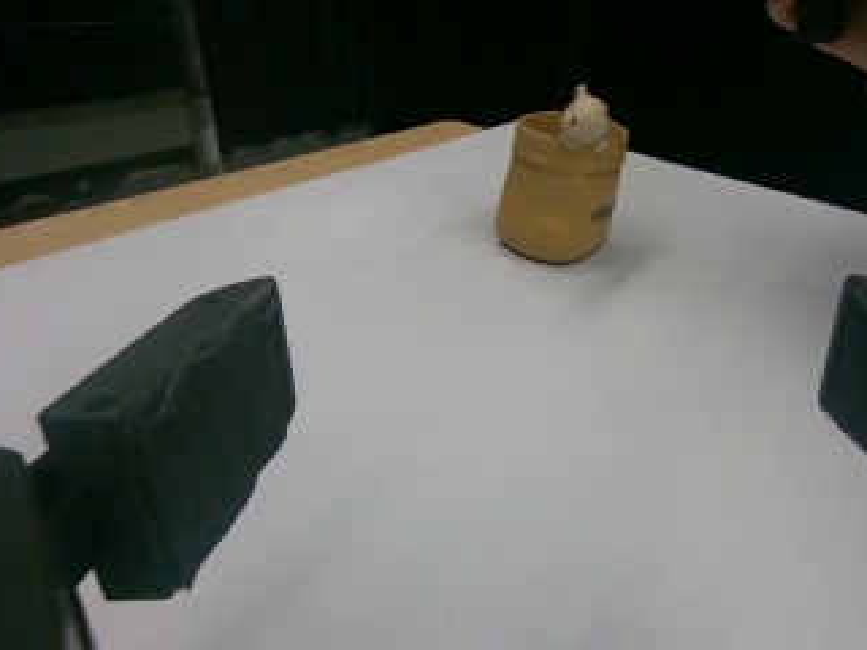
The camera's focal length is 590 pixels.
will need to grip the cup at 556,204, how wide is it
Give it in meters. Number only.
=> 0.070
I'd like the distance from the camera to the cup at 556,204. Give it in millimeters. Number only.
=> 356
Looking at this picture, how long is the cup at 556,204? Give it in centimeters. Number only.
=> 10.4
